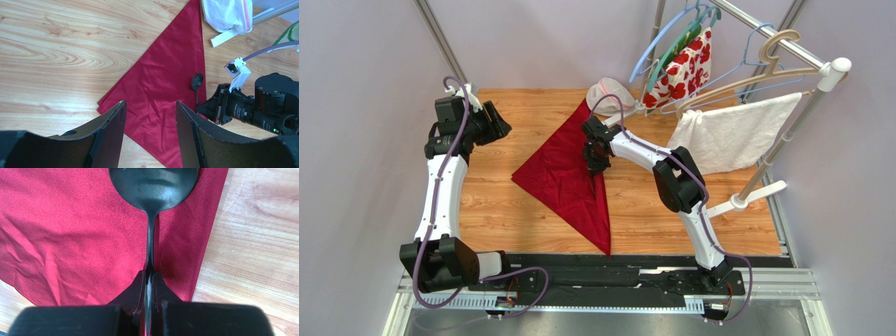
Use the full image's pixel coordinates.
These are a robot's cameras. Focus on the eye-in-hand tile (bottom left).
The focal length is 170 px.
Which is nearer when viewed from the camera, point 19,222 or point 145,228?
point 145,228

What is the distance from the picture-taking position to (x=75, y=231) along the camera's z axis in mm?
150

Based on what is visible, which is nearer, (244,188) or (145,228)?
(244,188)

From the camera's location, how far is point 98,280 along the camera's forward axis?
0.581ft

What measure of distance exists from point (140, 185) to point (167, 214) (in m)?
0.028

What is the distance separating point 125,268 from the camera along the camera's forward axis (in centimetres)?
15.9

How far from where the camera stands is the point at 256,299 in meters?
0.139

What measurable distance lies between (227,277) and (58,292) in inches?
7.69

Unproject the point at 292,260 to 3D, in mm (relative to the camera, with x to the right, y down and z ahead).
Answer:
(99, 6, 115)

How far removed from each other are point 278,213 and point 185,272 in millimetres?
74

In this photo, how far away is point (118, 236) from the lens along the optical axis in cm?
14.1

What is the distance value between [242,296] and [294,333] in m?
0.061

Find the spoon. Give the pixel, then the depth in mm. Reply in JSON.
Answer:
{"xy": [152, 179], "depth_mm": 103}

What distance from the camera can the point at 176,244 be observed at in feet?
0.425

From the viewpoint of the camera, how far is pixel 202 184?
103mm

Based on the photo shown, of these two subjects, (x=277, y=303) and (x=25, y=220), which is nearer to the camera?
(x=277, y=303)

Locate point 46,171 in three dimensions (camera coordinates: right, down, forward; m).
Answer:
(-0.079, -0.062, 0.127)

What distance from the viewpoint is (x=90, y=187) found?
4.93 inches
